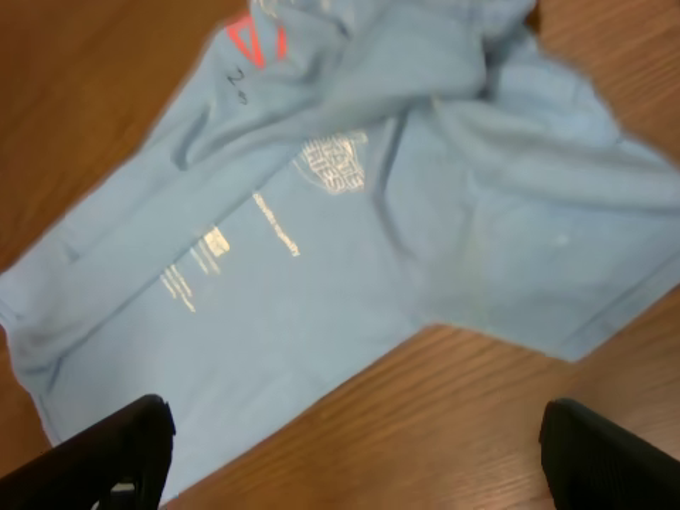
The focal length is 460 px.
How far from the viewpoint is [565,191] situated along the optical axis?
0.281 metres

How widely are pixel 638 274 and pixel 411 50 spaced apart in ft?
0.683

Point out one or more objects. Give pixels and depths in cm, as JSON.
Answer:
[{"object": "shirt", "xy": [374, 241], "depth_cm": 35.7}]

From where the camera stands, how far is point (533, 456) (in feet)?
1.064

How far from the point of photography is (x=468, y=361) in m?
0.337

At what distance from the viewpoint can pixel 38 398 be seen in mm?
534

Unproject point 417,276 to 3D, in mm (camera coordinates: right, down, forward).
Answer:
(59, 17, 346)

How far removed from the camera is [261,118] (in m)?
0.375

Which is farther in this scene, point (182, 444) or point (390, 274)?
point (182, 444)

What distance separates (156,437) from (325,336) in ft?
0.966

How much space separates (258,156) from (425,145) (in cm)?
14.4

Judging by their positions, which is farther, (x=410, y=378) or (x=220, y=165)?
(x=220, y=165)

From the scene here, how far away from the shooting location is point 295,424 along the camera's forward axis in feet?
1.320

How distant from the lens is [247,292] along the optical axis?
409 mm

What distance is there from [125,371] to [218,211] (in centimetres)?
20.3

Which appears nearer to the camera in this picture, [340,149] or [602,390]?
[602,390]

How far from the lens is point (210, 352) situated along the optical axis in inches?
16.98

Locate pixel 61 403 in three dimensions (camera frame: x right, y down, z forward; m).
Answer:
(-0.310, 0.165, 0.521)
